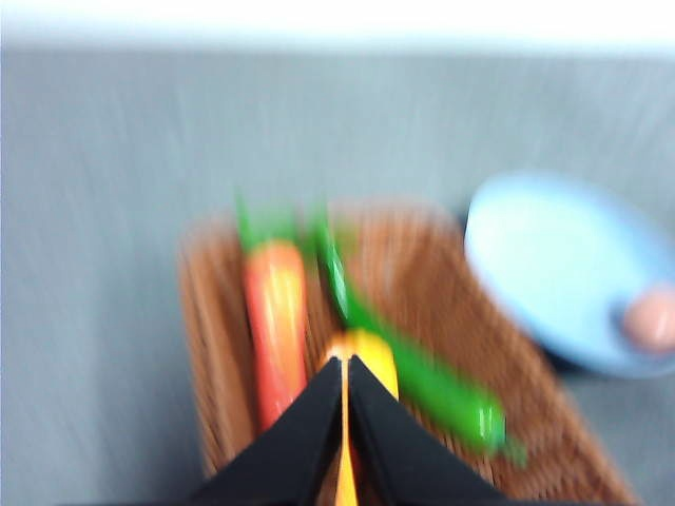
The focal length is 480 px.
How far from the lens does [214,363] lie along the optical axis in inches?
9.48

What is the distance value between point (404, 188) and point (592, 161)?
264 millimetres

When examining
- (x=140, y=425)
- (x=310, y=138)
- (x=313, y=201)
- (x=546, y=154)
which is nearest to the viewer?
(x=140, y=425)

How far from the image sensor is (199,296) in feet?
0.868

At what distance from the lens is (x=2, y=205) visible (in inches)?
14.67

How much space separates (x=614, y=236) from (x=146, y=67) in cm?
54.1

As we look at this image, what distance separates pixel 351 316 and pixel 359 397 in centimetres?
21.3

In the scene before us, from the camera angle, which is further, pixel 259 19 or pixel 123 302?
pixel 259 19

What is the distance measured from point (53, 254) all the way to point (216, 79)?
0.299 meters

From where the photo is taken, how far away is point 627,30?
0.870m

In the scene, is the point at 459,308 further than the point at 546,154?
No

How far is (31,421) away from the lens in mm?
270

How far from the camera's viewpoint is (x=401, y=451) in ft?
0.261

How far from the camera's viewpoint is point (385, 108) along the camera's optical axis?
587mm

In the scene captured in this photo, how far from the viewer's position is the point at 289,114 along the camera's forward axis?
54.0 cm

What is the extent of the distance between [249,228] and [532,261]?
26.6 centimetres

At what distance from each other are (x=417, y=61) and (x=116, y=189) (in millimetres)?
459

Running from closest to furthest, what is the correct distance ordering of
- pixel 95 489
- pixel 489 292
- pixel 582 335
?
pixel 95 489
pixel 489 292
pixel 582 335

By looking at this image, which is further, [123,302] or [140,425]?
[123,302]

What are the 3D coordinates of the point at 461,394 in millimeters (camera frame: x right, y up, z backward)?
(64, -83, -280)

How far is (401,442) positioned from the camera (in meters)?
0.083

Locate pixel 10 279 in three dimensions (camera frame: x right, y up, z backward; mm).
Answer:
(-233, -19, -329)

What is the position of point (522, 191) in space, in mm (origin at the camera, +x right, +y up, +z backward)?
(183, 65, -512)
